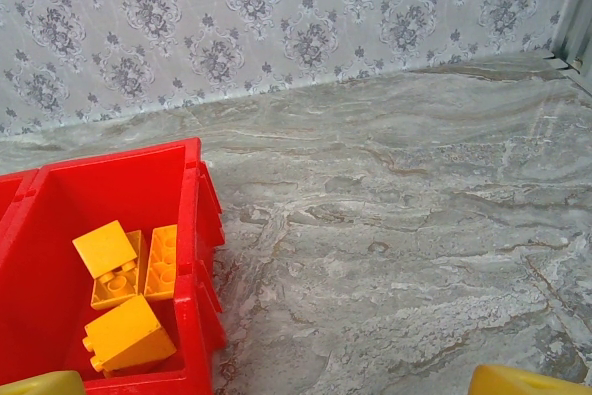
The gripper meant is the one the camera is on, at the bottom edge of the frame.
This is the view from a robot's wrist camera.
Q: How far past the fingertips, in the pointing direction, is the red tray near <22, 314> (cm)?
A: 11.5
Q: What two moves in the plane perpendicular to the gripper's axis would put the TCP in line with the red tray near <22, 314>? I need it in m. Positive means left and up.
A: [+0.145, -0.062]
